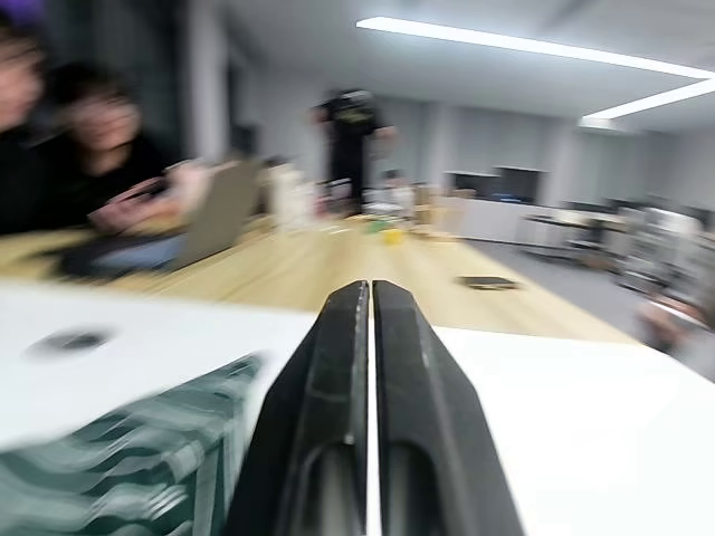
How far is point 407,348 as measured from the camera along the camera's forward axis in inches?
2.65

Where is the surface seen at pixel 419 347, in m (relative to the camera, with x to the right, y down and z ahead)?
(0.012, 0.013, 0.067)

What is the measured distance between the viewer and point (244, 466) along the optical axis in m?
0.06

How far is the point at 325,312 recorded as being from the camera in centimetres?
7.8

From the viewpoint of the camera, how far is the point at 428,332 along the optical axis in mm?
72

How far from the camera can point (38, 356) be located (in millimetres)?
300

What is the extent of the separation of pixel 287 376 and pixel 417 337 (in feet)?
0.09

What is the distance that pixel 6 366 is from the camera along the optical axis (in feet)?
0.93

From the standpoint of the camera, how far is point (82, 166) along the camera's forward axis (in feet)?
2.98

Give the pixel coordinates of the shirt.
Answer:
(124, 470)

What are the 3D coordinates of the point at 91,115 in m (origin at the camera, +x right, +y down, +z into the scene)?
(-0.691, -0.427, 0.861)

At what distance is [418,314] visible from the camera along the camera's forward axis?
0.252ft
